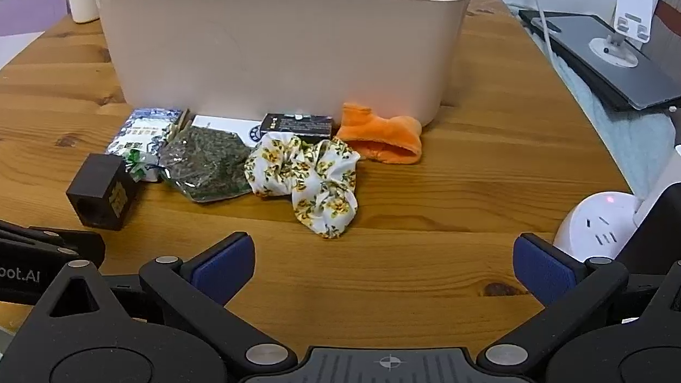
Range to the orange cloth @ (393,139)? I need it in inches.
Somewhere near 11.4 in.

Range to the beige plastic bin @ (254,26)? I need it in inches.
Somewhere near 10.1 in.

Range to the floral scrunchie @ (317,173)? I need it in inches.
Somewhere near 10.1 in.

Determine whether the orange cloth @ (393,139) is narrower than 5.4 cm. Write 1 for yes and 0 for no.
1

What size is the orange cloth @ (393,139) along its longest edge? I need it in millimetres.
60 mm end to end.

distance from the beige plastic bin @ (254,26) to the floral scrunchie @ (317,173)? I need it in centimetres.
approx 10.9 cm

